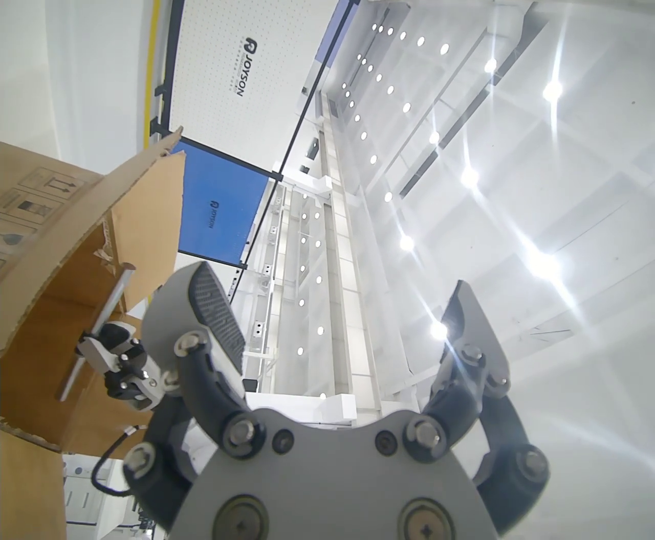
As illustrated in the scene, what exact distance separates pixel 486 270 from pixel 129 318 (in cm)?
457.5

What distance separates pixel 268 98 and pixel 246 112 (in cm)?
22.8

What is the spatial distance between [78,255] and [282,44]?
2.141 meters

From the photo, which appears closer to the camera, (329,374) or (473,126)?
(473,126)

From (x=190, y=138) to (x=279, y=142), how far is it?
2.583 feet

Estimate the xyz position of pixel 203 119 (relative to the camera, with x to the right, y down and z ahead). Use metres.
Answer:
(-1.131, -1.299, 2.051)

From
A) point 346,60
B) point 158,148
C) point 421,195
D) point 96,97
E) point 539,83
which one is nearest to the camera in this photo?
point 158,148

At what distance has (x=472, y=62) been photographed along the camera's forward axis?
14.408 ft

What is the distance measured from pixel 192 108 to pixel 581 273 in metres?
4.646

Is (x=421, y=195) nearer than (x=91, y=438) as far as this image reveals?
No

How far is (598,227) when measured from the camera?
2.774 metres

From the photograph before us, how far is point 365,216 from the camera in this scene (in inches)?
256.58

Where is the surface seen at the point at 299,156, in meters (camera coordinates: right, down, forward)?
(-1.191, -3.904, 8.365)

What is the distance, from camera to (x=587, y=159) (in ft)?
9.408

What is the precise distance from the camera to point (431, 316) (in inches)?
177.62

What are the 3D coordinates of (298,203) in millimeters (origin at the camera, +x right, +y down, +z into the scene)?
(-1302, -2455, 8990)

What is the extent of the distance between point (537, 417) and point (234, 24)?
199.35 inches

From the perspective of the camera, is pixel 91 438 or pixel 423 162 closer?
pixel 91 438

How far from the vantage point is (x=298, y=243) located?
331.83 inches

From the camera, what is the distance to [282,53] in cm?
175.4

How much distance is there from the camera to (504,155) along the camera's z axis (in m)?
3.896

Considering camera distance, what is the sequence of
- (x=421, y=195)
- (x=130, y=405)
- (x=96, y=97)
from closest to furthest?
(x=130, y=405)
(x=96, y=97)
(x=421, y=195)

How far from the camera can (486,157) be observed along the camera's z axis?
13.674 ft
